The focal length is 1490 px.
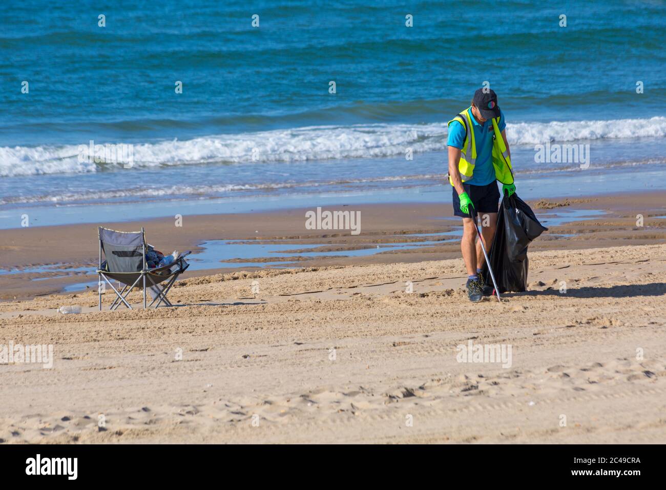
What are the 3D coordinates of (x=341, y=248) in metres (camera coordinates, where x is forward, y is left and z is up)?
(17.77, -0.10, -0.05)

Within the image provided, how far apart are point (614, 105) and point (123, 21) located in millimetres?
22370

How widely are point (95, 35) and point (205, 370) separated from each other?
49411 mm

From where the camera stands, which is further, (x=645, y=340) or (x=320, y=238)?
(x=320, y=238)

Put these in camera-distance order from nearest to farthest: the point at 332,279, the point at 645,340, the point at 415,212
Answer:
the point at 645,340 < the point at 332,279 < the point at 415,212

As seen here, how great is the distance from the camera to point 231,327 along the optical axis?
438 inches

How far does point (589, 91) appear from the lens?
165 ft

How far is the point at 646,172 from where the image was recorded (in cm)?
2786

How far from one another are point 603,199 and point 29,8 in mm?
42583

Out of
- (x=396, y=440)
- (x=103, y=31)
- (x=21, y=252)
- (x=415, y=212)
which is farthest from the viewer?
(x=103, y=31)

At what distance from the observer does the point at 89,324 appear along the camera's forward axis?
11.6 meters

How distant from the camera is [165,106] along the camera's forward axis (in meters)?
45.2

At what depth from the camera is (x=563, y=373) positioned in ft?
27.5

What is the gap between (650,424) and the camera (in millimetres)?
6965

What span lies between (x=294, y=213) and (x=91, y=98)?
84.9 feet

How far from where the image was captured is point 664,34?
65.7 m

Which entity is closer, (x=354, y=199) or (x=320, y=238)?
(x=320, y=238)

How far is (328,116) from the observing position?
4322 cm

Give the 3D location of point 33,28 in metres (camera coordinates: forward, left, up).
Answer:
(57.41, 11.52, 8.33)

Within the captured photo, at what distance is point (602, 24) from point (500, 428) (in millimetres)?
61438

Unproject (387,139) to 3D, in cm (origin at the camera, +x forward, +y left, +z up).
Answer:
(3709, -134, 262)

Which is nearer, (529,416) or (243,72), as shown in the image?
(529,416)
